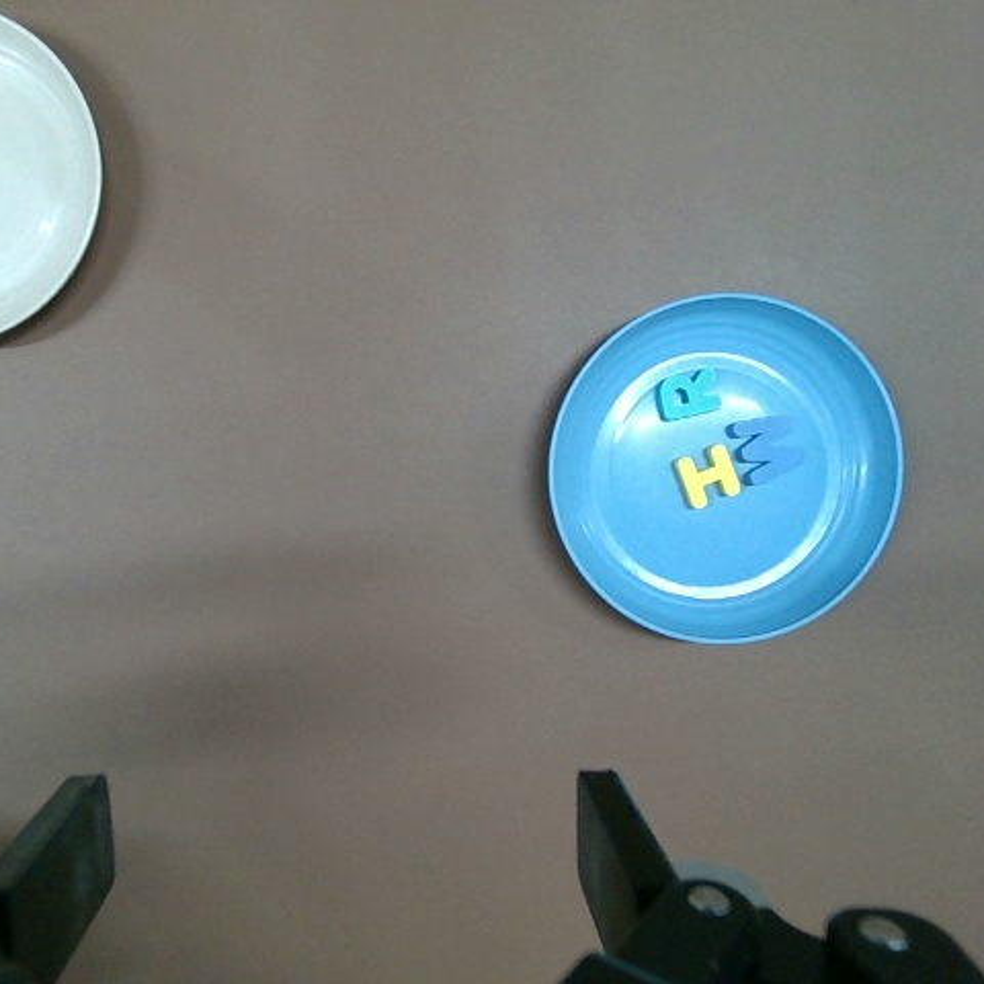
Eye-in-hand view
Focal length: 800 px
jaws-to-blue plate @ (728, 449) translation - Right by 208 mm, up by 51 mm, forward by 306 mm.
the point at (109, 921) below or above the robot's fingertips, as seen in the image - Below.
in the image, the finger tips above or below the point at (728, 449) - Below.
